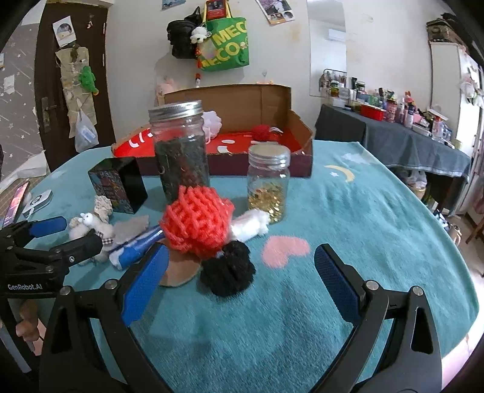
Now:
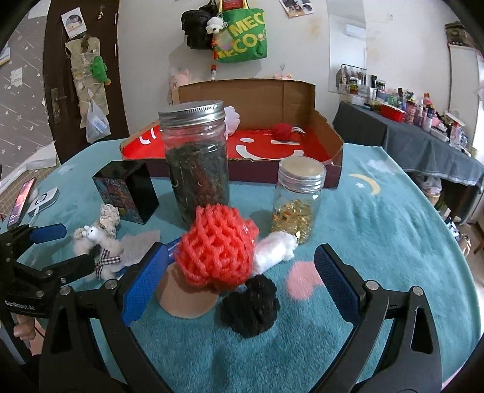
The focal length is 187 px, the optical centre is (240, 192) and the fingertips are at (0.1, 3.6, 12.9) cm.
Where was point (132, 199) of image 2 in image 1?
[124, 189]
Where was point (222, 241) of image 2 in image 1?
[200, 208]
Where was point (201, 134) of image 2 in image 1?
[183, 126]
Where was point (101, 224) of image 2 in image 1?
[95, 213]
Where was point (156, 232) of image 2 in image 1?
[144, 217]
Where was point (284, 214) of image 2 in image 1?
[256, 192]
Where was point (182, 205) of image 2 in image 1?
[168, 191]
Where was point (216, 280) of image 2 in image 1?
[195, 242]
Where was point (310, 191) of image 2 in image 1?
[277, 169]
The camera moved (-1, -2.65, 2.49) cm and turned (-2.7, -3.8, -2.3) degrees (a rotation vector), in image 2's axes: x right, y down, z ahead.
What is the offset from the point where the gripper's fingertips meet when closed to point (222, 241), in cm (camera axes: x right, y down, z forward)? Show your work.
Match in image 1: (200, 208)
Lens distortion: small
Without the rotation = (200, 208) rotated by (2.7, 3.8, 2.3) degrees = (212, 198)
Disparity in y = 198 - 241 = -43 px
Pixels from centre = 198 - 192 = 6 px
Depth = (focal length × move down - pixels from centre × move ahead) / disparity = (187 × (-2.65) - 6 × 2.49) / (-43) = (-495.55 - 14.94) / (-43) = -510.49 / (-43) = 11.9 cm
Right of the camera = (x - centre x) × depth / focal length = (222 - 240) × 11.9 / 187 = -1.1 cm
Down from the camera = (y - centre y) × depth / focal length = (241 - 192) × 11.9 / 187 = 3.1 cm
From the fingertips = (right, down, depth) - fingertips = (-1.1, 3.1, 11.9) - (0.1, 3.6, 12.9) = (-1.2, -0.5, -1.0) cm
Between the fingers? yes
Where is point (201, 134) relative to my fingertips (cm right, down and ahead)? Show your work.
Match in image 1: (183, 126)
Lens distortion: too large to triangulate
Depth ≈ 13.5 cm
Right of the camera ≈ -2.9 cm
Down from the camera ≈ -4.5 cm
From the fingertips = (right, down, depth) - fingertips = (-2.9, -4.5, 13.5) - (0.1, 3.6, 12.9) = (-3.0, -8.1, 0.6) cm
Between the fingers? no
